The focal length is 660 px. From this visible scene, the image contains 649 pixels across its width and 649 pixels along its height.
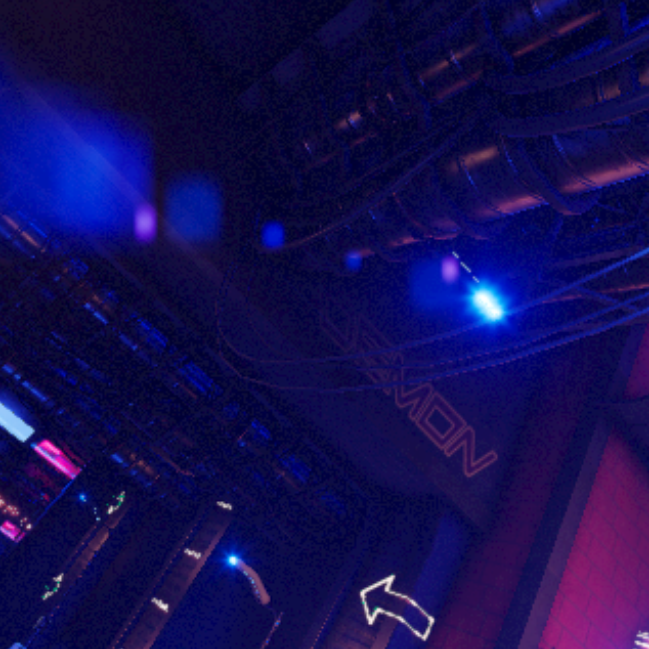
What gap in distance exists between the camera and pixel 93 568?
27.5m

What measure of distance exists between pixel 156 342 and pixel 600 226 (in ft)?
37.2

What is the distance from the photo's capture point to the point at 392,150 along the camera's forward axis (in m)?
9.96

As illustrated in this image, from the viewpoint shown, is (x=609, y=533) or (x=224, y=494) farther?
(x=224, y=494)

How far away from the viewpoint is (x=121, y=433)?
80.0ft

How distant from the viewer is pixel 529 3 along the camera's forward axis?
738 centimetres

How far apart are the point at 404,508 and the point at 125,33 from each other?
40.4ft

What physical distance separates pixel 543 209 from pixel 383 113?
7867 mm

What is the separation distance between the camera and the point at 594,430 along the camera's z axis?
14.9 metres

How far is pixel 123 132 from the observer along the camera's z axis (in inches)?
452

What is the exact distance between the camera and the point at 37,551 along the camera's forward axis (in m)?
35.8

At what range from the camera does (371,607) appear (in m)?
15.3

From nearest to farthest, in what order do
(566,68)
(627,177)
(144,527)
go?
1. (566,68)
2. (627,177)
3. (144,527)

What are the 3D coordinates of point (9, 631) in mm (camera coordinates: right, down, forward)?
(-14103, 13486, 30985)

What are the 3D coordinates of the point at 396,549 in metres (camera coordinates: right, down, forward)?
(1.67, 5.14, 16.02)

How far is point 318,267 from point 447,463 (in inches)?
216

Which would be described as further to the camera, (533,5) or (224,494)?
(224,494)

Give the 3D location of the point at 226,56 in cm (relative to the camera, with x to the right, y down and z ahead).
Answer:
(-197, -540, 1257)

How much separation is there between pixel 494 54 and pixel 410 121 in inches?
93.6

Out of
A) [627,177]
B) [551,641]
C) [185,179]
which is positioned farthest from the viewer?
[551,641]

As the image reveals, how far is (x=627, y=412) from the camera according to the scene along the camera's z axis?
14822mm

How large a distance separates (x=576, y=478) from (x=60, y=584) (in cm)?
2277

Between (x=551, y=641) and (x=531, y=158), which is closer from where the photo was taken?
(x=531, y=158)
